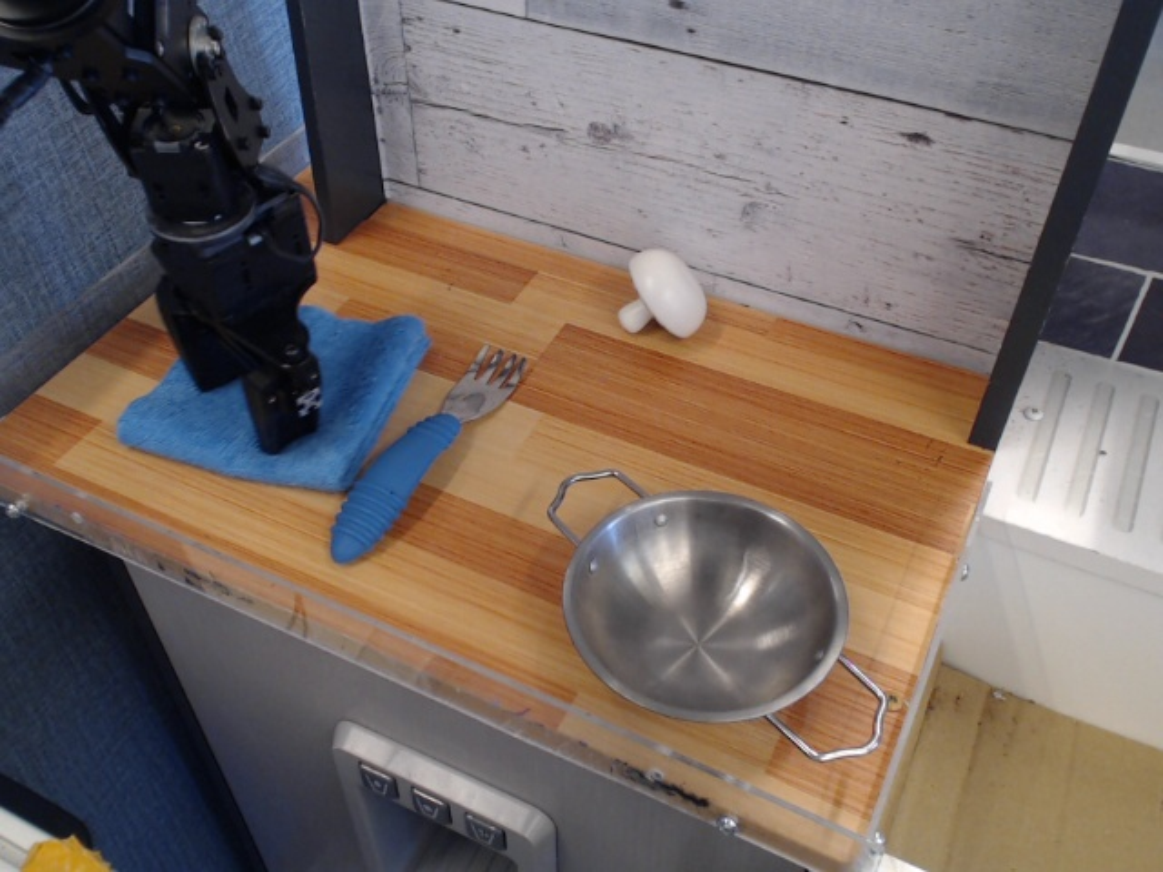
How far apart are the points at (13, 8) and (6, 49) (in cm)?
3.8
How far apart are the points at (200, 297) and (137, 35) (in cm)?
13.5
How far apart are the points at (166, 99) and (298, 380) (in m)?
0.119
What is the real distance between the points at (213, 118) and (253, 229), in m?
0.045
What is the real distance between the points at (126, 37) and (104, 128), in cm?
7.1
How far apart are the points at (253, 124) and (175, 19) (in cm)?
7.6
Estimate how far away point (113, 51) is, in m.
0.316
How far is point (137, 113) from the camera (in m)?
0.404
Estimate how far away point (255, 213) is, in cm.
41.7
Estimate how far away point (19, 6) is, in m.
0.280
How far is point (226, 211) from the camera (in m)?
0.404
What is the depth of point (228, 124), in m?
0.377
